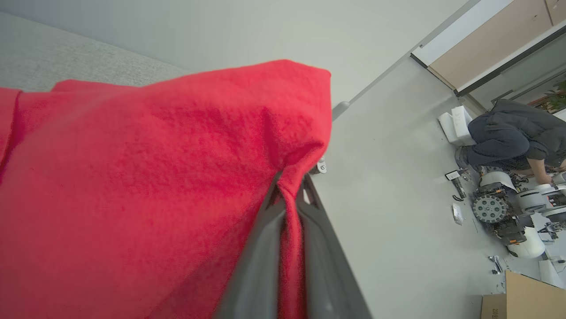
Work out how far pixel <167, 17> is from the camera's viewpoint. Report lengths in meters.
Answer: Its depth is about 0.475 m.
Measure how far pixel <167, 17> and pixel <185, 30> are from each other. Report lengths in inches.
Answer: Somewhere around 1.8 in.
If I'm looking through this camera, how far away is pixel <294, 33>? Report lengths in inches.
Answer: That's 22.1 in.
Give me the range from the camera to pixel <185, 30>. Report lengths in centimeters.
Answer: That's 50.8 cm.
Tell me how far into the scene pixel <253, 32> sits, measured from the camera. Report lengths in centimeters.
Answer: I'd estimate 53.7 cm.
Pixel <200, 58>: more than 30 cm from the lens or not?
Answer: yes
